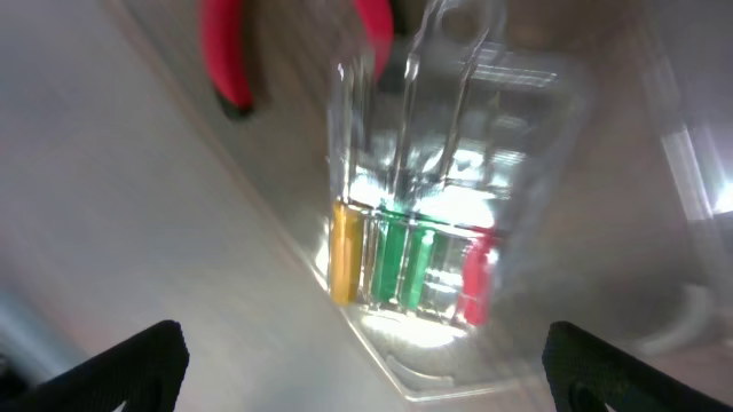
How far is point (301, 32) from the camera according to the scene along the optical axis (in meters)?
0.14

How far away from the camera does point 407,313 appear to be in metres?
0.19

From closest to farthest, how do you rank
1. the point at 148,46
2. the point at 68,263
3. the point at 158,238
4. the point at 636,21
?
the point at 636,21
the point at 148,46
the point at 158,238
the point at 68,263

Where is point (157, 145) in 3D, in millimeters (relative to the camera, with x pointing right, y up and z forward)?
(-103, 30, 186)

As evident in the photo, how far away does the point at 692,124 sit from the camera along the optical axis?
12.2cm

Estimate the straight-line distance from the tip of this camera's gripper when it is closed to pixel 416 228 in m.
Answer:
0.08

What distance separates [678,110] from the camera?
0.12 meters

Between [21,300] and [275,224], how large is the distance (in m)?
0.26

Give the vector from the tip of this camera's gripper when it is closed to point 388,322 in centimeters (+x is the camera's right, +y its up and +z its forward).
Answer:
(1.4, -2.8, 10.5)

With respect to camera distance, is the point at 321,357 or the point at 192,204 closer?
the point at 192,204

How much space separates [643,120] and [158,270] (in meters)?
0.26

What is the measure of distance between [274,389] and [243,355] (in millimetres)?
35

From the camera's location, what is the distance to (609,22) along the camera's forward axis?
0.377ft

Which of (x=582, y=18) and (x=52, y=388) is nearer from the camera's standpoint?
(x=52, y=388)

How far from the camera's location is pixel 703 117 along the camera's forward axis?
0.12m

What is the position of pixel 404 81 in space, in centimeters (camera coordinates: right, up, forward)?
(1.6, 4.6, 14.0)

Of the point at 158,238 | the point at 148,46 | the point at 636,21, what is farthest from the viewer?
the point at 158,238

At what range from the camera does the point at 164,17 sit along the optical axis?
153 millimetres

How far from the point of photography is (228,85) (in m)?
0.14

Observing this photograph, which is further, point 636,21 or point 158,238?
point 158,238

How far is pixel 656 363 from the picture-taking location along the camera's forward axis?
0.17 m

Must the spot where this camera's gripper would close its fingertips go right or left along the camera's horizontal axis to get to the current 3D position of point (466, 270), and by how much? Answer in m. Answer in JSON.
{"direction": "right", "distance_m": 0.048}

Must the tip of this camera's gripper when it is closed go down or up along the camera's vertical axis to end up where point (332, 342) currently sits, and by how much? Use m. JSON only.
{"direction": "down", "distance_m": 0.047}

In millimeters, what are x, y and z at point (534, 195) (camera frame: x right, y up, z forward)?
(68, 4, 146)

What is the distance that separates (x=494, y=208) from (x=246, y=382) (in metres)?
0.22

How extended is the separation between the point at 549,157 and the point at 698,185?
0.05m

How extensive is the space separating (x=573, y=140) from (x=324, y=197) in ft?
0.34
